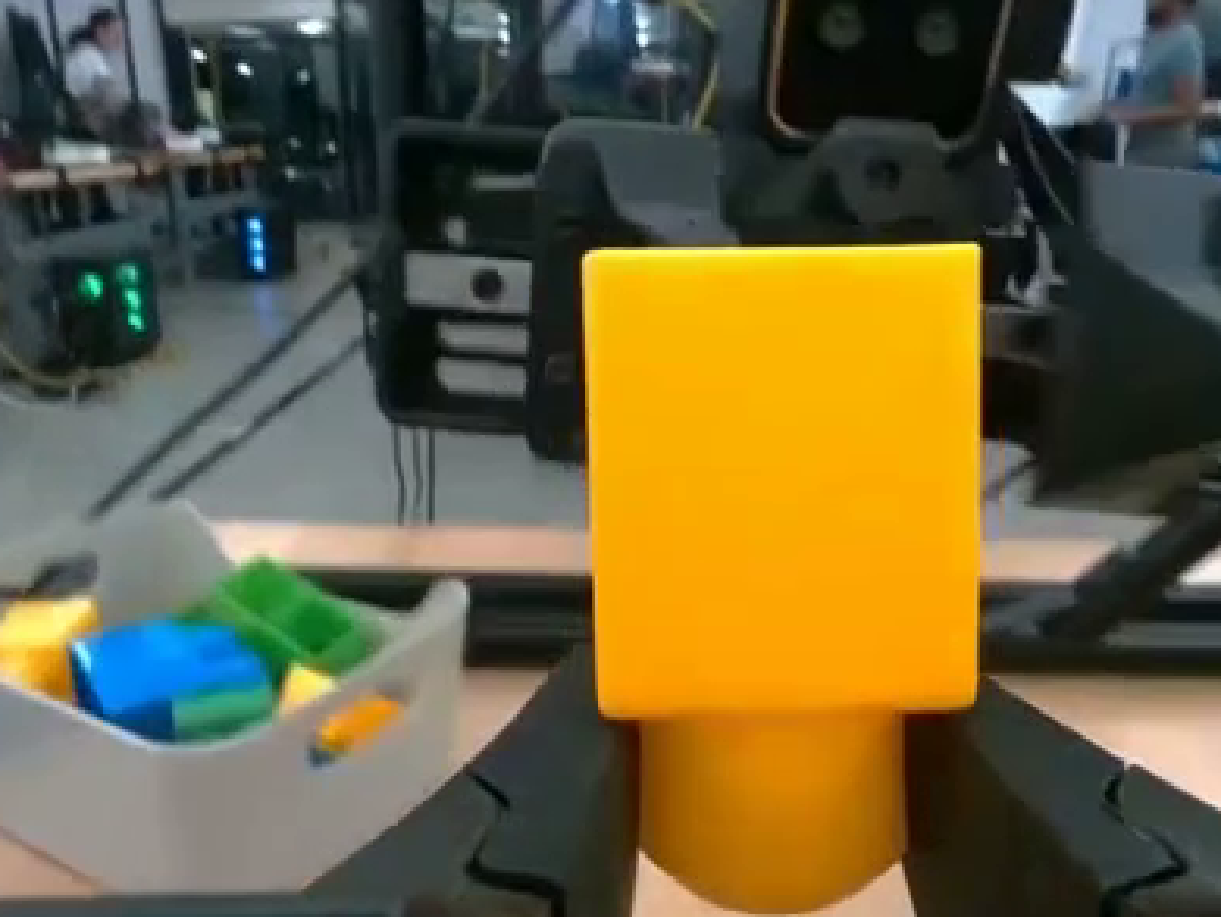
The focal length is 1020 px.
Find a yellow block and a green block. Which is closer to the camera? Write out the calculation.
Yellow block: pixel (784, 361), depth ≈ 8.4 cm
Green block: pixel (295, 627), depth ≈ 40.7 cm
Compare the depths: 8.4 < 40.7
Closer to the camera: yellow block
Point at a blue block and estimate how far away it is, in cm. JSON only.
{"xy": [158, 661], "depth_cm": 36.6}
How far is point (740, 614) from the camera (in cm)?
8.5
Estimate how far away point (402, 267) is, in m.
0.193
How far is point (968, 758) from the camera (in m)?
0.079
